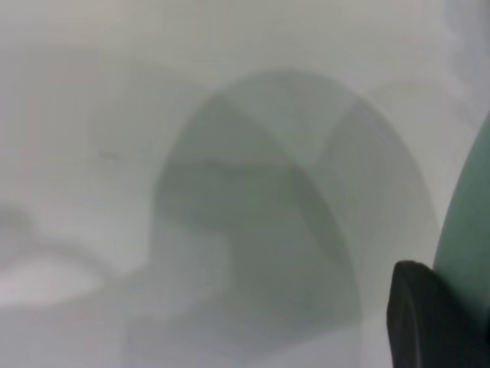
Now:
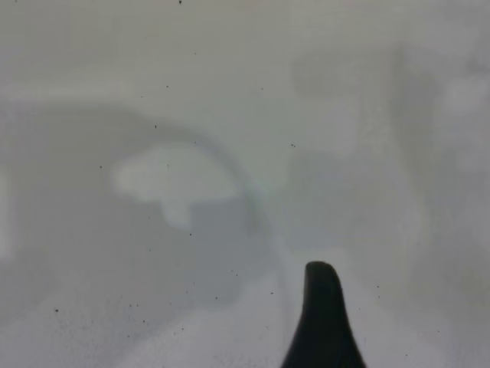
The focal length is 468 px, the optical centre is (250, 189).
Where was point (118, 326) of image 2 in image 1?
out of view
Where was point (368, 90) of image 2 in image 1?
[317, 247]
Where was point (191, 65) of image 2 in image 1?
[112, 216]
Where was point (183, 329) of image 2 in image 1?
out of view
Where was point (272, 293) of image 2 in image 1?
out of view
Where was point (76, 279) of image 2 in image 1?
out of view
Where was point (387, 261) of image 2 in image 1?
out of view
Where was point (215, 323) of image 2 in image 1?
out of view
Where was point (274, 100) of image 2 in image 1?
[215, 261]
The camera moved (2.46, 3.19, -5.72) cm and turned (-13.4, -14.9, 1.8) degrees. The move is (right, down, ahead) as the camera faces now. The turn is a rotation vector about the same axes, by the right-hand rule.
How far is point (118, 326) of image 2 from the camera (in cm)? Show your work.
Match in image 1: out of view, so can't triangulate
Depth ≈ 23.5 cm
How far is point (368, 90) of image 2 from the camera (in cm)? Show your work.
Match in image 1: (317, 247)
Lens distortion: small
Corrected for the turn = (317, 247) rotated by (13.4, 14.9, -1.8) degrees = (450, 132)
Disparity in x = 450 - 368 = 82 px
Pixels from centre = 450 - 250 = 200 px
Depth = (focal length * move right - pixels from centre * move ahead) / disparity = (468 * 2.46 - 200 * (-5.72)) / 82 = (1151.28 - (-1144)) / 82 = 2295.28 / 82 = 28.0 cm
